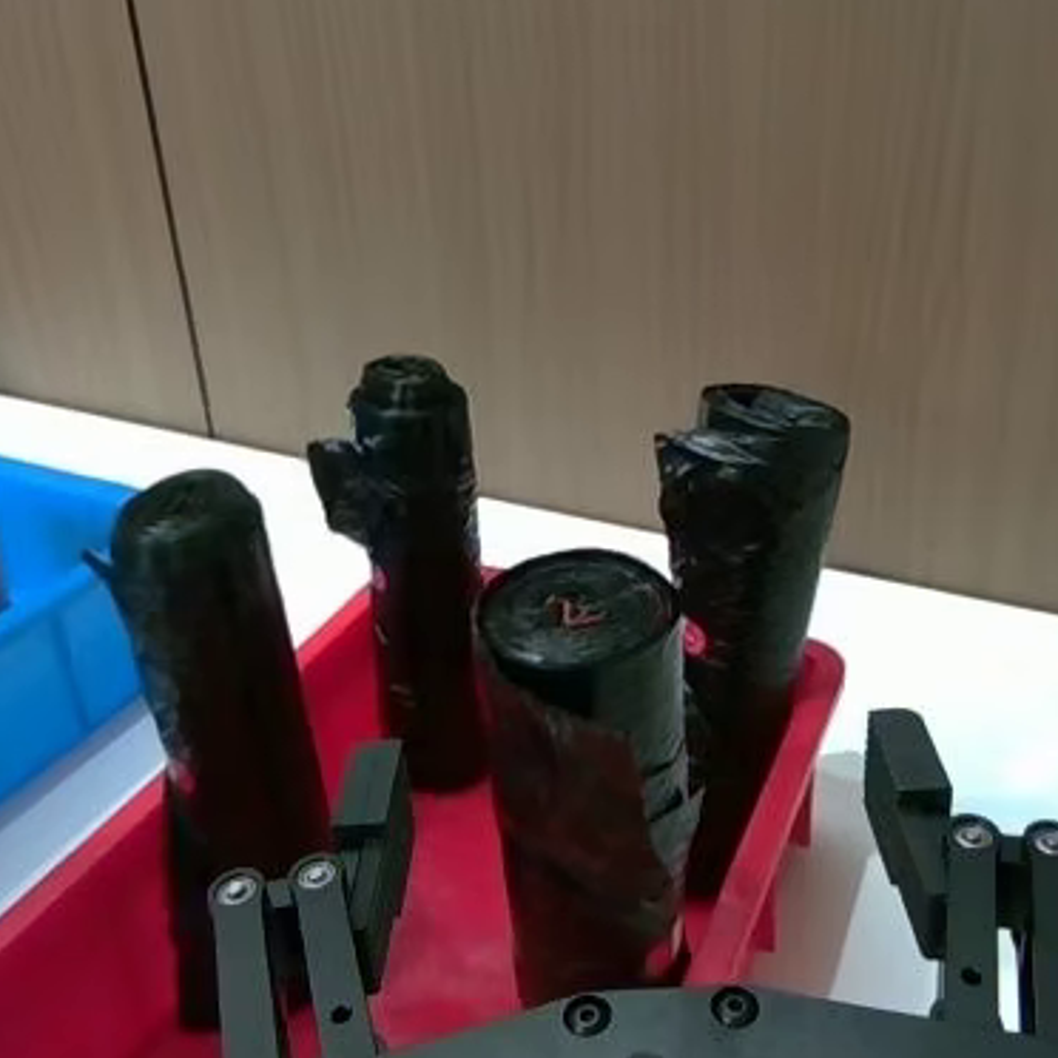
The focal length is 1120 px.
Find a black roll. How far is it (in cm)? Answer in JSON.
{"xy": [191, 575], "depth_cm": 27.3}
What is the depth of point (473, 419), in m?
0.616
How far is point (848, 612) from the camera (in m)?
0.528
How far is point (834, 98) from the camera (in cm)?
47.0
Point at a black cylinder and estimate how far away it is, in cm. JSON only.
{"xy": [581, 621], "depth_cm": 23.8}
